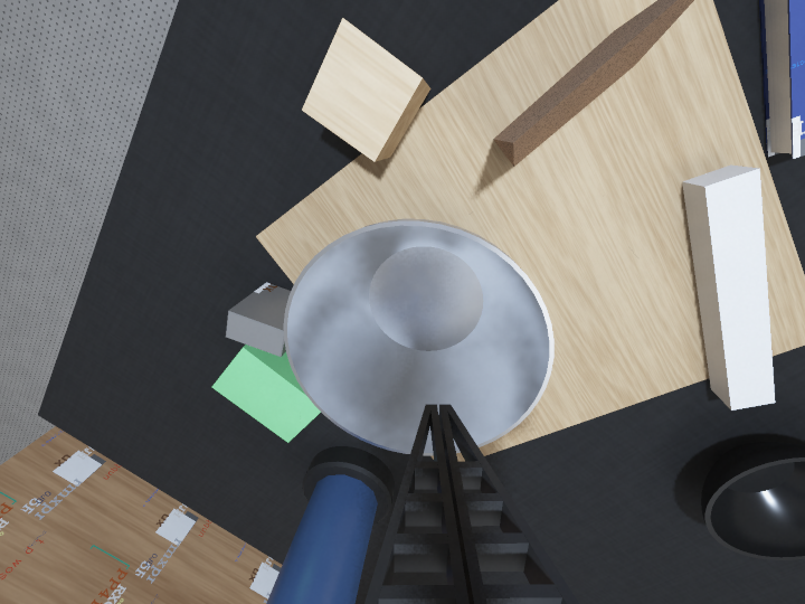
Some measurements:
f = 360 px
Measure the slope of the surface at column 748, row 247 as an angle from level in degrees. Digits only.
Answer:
0
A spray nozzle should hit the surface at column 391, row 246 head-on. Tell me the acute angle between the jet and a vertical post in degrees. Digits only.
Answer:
57
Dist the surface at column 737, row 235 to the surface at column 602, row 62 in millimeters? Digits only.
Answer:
151
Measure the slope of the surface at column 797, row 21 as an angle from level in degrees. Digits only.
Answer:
0
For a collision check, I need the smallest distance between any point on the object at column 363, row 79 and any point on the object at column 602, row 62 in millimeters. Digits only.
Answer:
48
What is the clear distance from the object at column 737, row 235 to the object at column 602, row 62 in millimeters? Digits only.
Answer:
71
